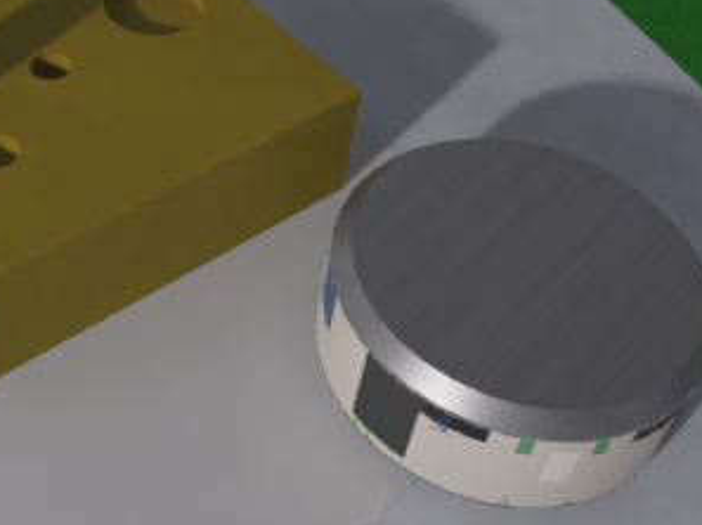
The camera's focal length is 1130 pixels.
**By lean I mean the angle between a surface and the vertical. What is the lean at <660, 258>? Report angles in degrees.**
90 degrees

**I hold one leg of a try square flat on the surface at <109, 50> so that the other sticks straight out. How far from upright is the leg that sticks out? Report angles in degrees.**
0 degrees

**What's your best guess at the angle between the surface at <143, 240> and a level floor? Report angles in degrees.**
90 degrees

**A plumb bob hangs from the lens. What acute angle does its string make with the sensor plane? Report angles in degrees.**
48 degrees

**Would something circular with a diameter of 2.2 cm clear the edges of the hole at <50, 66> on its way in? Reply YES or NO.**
NO

